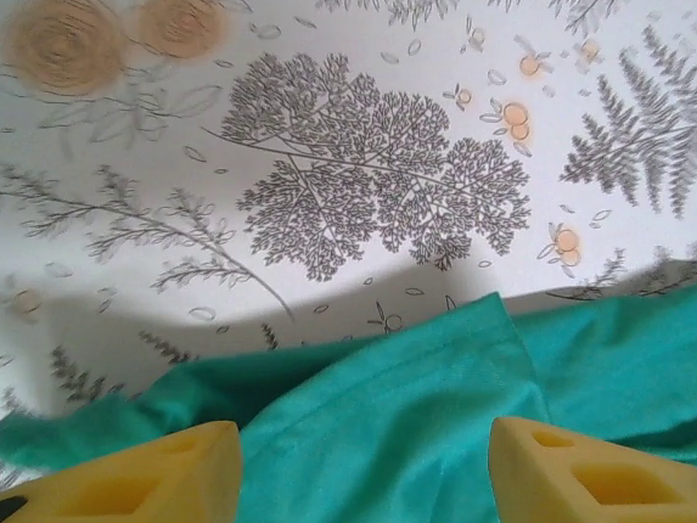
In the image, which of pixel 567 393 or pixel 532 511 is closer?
pixel 532 511

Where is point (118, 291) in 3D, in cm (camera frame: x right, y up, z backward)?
(-8.2, -1.1, -17.0)

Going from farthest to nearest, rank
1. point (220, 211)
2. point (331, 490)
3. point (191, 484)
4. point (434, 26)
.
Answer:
point (434, 26) → point (220, 211) → point (331, 490) → point (191, 484)

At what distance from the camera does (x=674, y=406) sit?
206mm

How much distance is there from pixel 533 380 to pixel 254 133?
13.9 centimetres

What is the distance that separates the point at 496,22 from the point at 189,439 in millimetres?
208

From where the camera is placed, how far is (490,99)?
0.204m

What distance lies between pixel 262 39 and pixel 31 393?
154 mm

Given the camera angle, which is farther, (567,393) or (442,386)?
(567,393)

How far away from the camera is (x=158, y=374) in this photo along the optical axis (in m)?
0.171

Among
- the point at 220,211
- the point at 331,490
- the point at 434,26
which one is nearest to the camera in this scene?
the point at 331,490

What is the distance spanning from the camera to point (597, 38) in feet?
0.713

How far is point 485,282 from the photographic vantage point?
0.198 metres

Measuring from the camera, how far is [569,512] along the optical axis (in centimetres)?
5.9

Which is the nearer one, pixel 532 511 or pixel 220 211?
pixel 532 511

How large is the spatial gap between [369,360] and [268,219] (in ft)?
0.216

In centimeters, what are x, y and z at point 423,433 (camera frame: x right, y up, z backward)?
(2.6, -6.0, -16.3)

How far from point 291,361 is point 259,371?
0.011 meters

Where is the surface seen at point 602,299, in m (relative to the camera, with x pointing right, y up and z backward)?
(0.110, -0.017, -0.202)

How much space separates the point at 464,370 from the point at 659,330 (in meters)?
0.101

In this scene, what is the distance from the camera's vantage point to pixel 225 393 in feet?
0.529

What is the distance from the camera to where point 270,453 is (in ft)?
0.500

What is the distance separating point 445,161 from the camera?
198 millimetres
